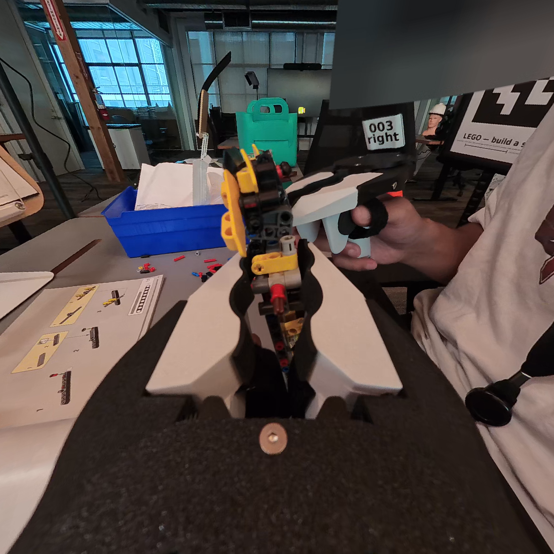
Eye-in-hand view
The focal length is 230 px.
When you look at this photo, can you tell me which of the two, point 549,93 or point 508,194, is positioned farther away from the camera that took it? Point 549,93.
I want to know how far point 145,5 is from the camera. About 4.561 m.
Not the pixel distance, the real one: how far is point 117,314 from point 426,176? About 4.820 m.
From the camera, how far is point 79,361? About 0.283 m.
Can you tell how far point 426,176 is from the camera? About 3.902 m.
